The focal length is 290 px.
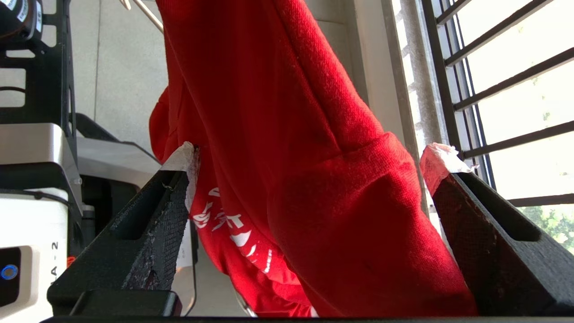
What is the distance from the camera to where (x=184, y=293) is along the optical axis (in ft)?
2.15

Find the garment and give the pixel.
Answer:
(287, 148)
